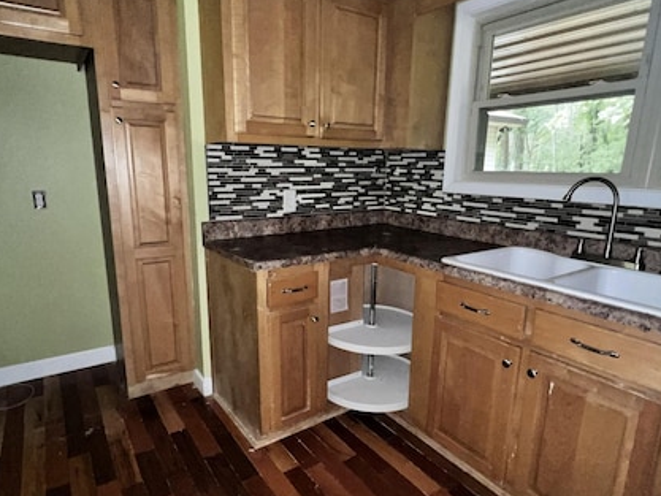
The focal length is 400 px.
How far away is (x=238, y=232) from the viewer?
2.16m

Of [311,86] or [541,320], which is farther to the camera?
[311,86]

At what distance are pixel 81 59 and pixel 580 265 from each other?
2.59 m

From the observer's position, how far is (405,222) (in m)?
2.58

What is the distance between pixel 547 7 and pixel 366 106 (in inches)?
36.8

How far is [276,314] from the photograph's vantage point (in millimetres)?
1726

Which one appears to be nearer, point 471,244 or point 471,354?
point 471,354

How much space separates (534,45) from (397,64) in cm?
68

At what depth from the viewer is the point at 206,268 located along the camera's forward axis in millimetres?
2108

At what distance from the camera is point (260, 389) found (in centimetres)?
177

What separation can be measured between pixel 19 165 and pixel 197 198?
1031mm

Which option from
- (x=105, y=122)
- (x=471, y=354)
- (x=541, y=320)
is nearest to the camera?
(x=541, y=320)

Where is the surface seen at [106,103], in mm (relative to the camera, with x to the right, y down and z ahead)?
(-1063, -681, 1864)

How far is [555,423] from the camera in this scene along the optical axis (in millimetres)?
1348

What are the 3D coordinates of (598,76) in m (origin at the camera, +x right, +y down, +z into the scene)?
(1.16, -0.74, 1.77)

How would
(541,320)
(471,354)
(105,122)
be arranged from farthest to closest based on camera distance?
1. (105,122)
2. (471,354)
3. (541,320)

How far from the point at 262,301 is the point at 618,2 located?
6.34ft

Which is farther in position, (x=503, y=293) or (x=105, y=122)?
(x=105, y=122)

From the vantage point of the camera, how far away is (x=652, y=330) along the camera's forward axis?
3.58 feet

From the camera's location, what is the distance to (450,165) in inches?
89.1

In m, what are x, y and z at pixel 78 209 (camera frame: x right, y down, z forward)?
(-1.50, -0.22, 2.31)

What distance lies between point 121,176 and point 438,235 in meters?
1.72

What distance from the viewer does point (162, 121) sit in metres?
2.01
